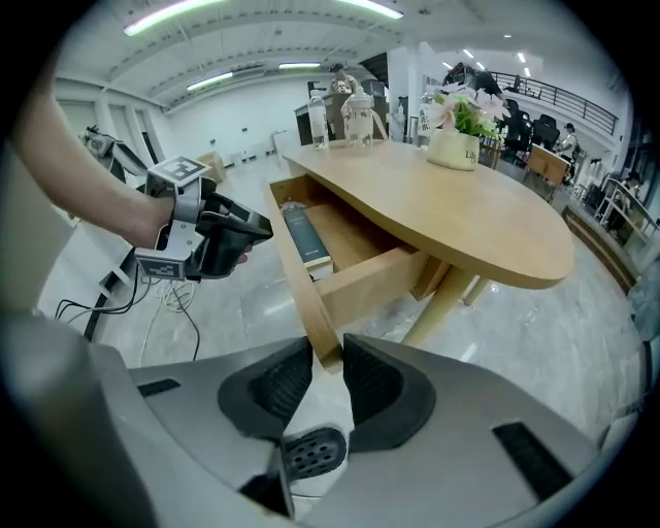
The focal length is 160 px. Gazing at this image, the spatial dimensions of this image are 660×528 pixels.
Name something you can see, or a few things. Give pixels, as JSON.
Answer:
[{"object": "flower pot", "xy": [458, 128]}]

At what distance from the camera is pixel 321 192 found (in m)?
0.405

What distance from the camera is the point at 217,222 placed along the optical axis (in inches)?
6.89

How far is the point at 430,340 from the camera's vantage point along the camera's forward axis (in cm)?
44.2

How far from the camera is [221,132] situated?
3384 millimetres

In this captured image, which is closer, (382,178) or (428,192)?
(428,192)

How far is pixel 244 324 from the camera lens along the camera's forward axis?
0.546 meters

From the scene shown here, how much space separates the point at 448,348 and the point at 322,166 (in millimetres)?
662

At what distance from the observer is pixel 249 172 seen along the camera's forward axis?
106.96 inches

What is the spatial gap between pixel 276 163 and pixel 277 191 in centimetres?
338.3

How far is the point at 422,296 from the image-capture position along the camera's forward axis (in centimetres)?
19.8

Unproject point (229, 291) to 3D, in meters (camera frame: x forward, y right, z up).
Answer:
(0.667, -0.489, -0.152)

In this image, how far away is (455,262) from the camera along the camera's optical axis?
0.353 feet

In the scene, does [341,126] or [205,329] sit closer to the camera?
[205,329]

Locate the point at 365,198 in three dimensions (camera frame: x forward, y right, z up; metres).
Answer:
(0.167, 0.040, 0.070)

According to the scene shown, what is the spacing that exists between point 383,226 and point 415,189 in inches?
3.47

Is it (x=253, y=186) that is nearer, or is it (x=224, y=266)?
(x=224, y=266)

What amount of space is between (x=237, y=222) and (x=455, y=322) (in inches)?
28.09
